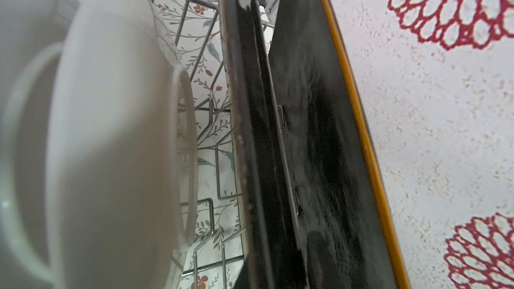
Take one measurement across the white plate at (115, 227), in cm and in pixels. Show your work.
Actual span ≈ 4.7 cm
Edge pixels: (47, 150), (175, 152)
Span in pixels = √((175 − 47)² + (152 − 150)²) = 128 px
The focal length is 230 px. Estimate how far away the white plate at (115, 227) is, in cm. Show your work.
Distance from the camera = focal length × actual span ÷ span in pixels = 230 × 4.7 ÷ 128 = 8.4 cm
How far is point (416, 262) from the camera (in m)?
0.368
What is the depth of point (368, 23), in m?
0.357
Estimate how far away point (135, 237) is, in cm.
8.5
